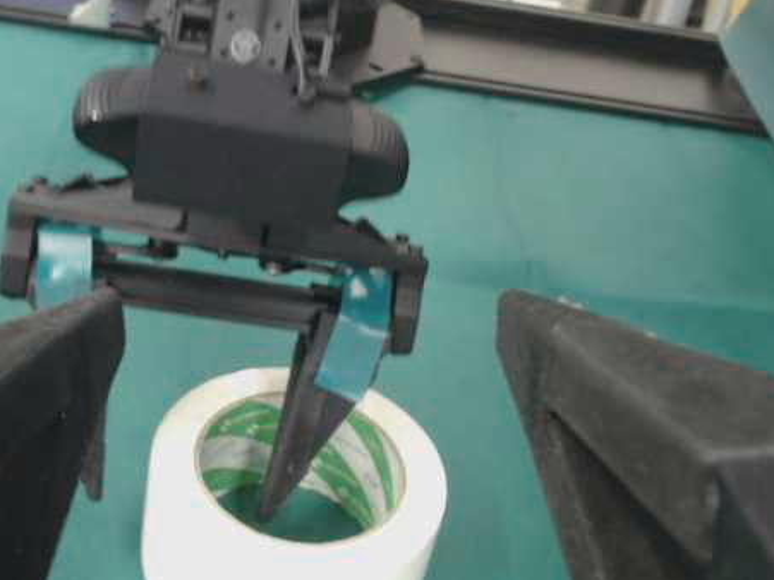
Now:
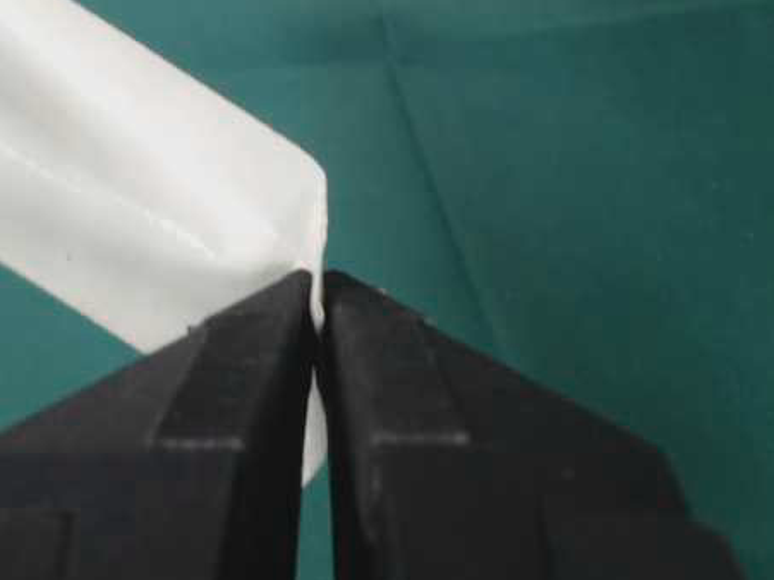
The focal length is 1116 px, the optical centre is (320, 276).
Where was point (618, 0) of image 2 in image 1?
[717, 289]
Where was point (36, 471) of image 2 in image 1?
on the gripper
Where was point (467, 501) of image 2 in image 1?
on the gripper
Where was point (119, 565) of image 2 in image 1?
on the gripper
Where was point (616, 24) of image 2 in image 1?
[713, 306]
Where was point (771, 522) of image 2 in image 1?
out of view
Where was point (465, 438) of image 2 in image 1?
on the gripper
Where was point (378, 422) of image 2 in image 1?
on the gripper
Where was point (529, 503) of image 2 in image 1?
on the gripper
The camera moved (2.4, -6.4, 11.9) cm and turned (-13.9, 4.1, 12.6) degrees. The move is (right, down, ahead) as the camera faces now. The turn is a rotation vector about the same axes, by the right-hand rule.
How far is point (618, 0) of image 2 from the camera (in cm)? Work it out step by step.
Same point in image 1: (717, 289)
Lens distortion: small
Without the rotation = (717, 289) rotated by (13.9, -4.1, -12.6) degrees = (605, -62)
Parallax in y = -62 - 0 = -62 px
Pixels from centre = -62 - 276 = -338 px
Depth = (focal length * move down - pixels from centre * move ahead) / parallax = (1116 * (-6.4) - (-338) * 11.9) / (-62) = (-7142.4 - (-4022.2)) / (-62) = -3120.2 / (-62) = 50.3 cm
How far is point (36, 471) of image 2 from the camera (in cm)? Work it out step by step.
Same point in image 1: it moves with the camera, so can't triangulate
Depth by eye ~ 8.7 cm
